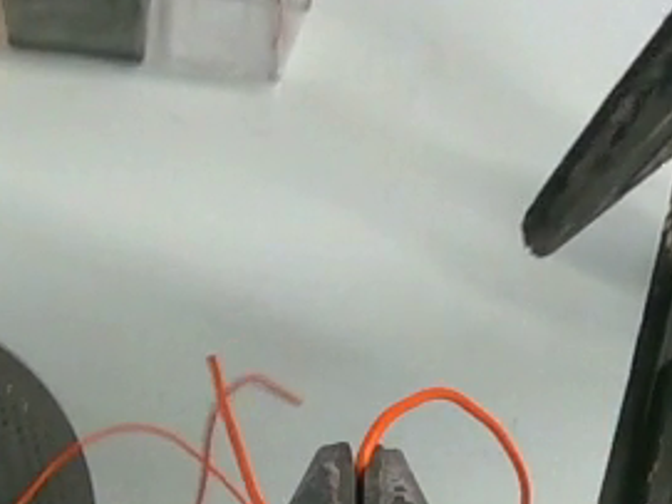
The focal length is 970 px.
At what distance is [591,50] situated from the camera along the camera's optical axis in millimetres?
661

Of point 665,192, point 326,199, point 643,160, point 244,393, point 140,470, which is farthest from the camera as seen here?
point 665,192

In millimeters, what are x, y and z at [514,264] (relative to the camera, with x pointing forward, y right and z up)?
(560, 104, -8)

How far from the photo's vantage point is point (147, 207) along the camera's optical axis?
52.4 cm

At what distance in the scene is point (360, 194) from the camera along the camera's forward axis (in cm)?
55.9

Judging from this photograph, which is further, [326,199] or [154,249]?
[326,199]

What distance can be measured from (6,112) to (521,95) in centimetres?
31.0

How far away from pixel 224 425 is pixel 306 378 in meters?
0.050

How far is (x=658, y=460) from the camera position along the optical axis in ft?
1.676

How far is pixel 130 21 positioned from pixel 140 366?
0.188m

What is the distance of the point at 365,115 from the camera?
1.932ft

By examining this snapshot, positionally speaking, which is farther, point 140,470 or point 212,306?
point 212,306

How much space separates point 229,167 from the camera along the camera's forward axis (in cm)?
54.8

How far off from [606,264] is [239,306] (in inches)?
8.80

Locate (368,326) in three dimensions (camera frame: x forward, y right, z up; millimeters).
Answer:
(518, 18, -40)

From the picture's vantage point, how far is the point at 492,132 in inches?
23.83

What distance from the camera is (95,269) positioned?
49.8 centimetres

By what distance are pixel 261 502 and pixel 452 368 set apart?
0.129 metres

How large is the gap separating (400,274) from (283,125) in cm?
11.2

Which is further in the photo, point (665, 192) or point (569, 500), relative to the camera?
point (665, 192)

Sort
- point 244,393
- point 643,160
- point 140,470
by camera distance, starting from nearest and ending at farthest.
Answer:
1. point 643,160
2. point 140,470
3. point 244,393

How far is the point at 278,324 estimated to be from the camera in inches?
19.94

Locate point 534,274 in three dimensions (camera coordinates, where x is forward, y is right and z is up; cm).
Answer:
(56.0, 11.5, -1.4)
